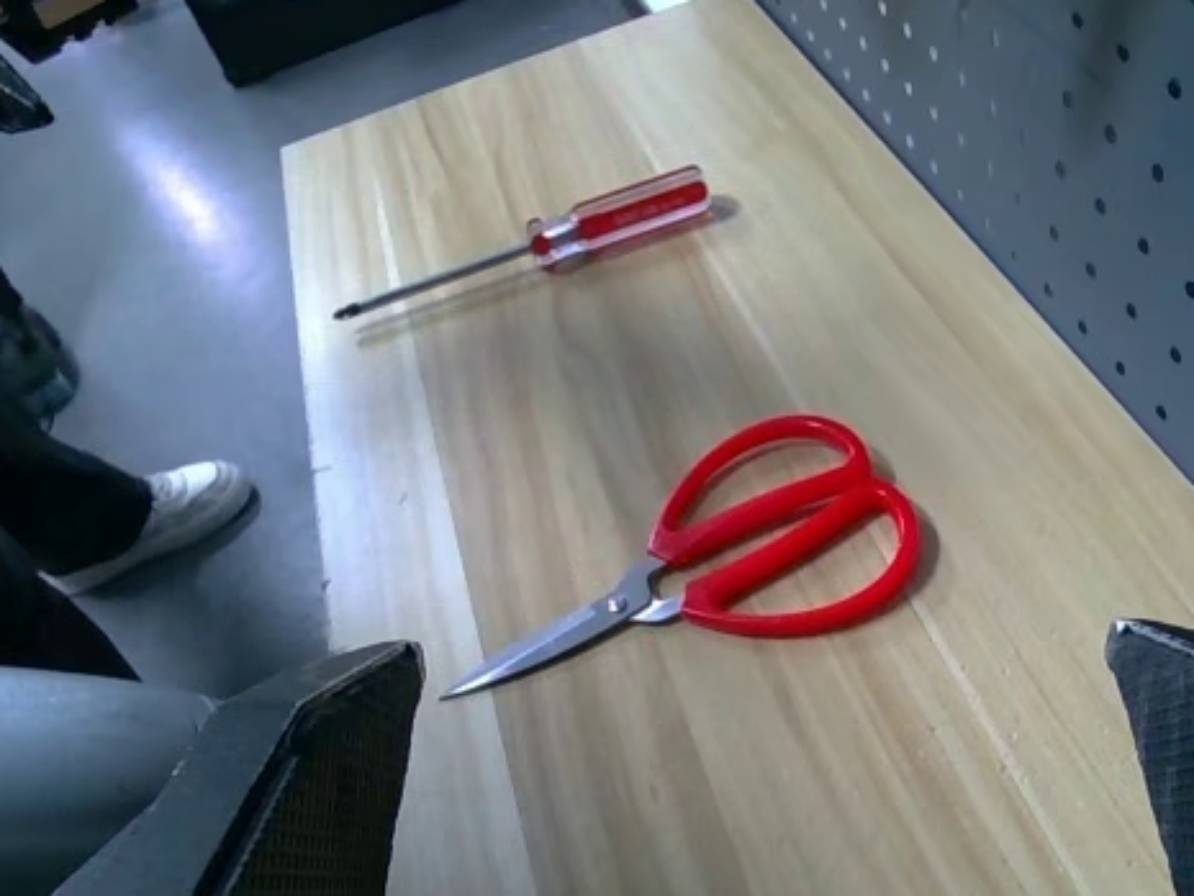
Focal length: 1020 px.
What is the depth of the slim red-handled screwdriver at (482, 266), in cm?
47.3
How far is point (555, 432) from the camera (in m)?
0.398
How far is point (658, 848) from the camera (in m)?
0.286
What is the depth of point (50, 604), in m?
0.906
